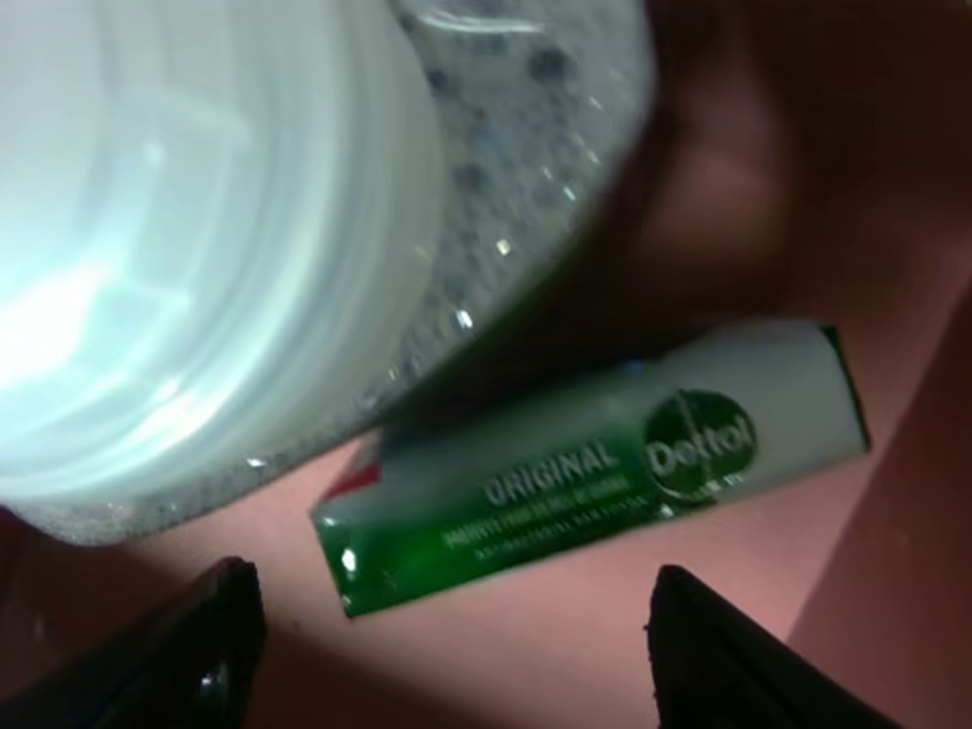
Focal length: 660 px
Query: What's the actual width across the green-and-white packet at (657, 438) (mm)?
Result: 23 millimetres
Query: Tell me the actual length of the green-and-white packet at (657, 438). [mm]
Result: 83 millimetres
